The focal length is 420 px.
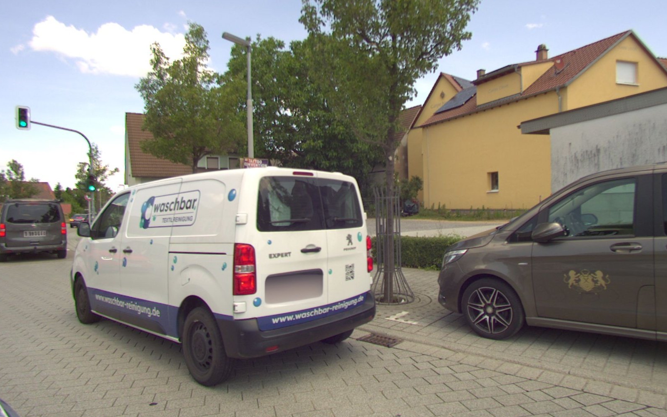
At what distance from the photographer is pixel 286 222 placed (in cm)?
296

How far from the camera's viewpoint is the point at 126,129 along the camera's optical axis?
121ft

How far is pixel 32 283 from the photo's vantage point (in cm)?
951

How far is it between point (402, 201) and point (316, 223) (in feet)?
3.76

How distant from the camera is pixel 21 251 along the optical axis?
41.3 ft

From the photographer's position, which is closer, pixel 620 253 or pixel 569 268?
pixel 620 253

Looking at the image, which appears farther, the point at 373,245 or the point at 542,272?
the point at 542,272

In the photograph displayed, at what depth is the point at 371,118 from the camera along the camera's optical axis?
708cm

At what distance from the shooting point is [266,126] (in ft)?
97.3

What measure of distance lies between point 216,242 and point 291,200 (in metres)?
0.87

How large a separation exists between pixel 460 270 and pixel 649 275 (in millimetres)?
1819

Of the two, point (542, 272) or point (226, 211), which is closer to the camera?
point (226, 211)

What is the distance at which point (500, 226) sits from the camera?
5.15m

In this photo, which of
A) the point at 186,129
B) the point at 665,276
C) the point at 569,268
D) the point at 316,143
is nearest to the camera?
the point at 665,276

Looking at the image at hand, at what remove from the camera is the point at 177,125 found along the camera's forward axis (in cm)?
1064

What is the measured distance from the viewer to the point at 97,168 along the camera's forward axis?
78.7 ft

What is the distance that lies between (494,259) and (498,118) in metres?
22.7

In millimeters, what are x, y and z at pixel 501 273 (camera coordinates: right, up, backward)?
(1862, -695, -4585)

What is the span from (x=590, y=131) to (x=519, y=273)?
5.18 metres

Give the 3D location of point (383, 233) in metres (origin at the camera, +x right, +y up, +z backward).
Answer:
(0.42, -0.20, -3.44)

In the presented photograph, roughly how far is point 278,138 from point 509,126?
15.2 m

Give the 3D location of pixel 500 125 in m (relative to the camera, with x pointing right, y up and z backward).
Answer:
(10.04, 4.84, -24.84)

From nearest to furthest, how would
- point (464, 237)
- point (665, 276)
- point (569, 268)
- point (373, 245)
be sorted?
point (373, 245) < point (665, 276) < point (569, 268) < point (464, 237)
